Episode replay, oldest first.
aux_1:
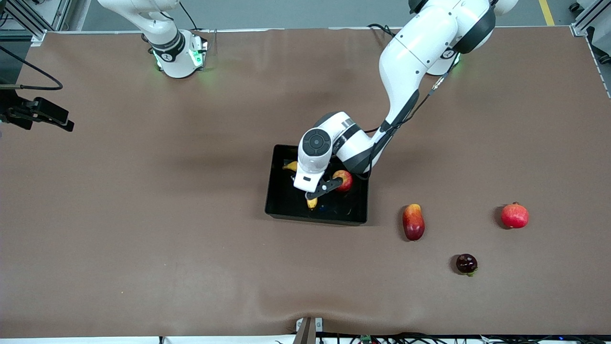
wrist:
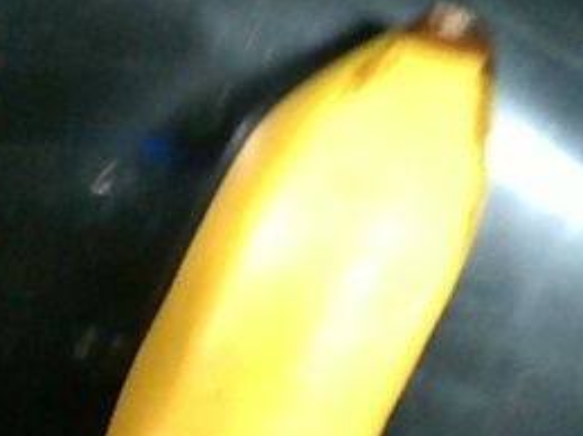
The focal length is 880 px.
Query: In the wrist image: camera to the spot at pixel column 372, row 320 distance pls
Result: 10.9 cm.
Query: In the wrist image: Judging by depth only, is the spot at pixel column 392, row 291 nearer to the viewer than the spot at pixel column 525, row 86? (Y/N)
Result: Y.
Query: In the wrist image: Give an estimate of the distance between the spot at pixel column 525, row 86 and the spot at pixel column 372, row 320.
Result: 6.1 cm.
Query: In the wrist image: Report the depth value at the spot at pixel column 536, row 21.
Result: 15.0 cm.
